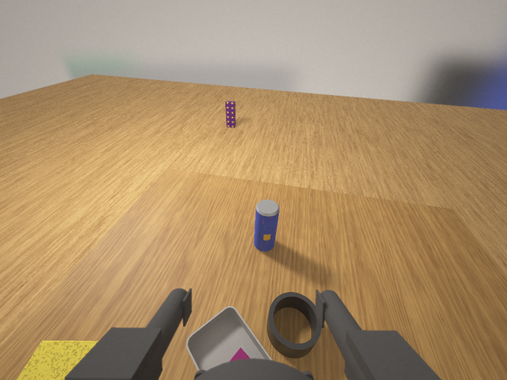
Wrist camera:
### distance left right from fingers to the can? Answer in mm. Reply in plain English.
26 mm right, more or less.

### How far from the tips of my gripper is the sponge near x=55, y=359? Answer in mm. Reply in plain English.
I estimate 413 mm.

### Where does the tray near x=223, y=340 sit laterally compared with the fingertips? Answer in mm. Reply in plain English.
About 55 mm left, I think.

